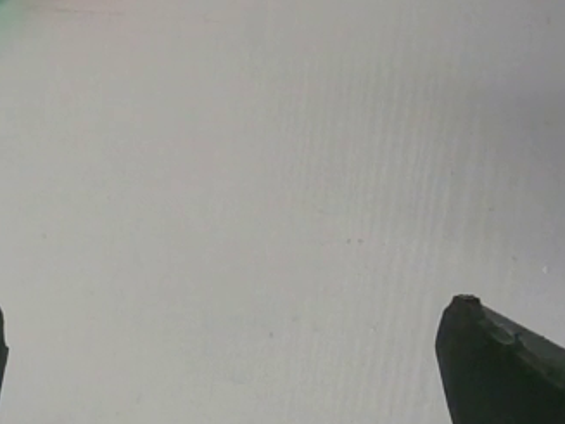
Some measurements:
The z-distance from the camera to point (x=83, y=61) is 41.6 cm.
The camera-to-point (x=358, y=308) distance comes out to 32.6 cm.
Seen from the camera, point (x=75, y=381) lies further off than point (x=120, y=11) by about 7.8 cm.
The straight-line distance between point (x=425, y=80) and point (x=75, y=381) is 30.3 cm.
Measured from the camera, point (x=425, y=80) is 29.2 cm away.
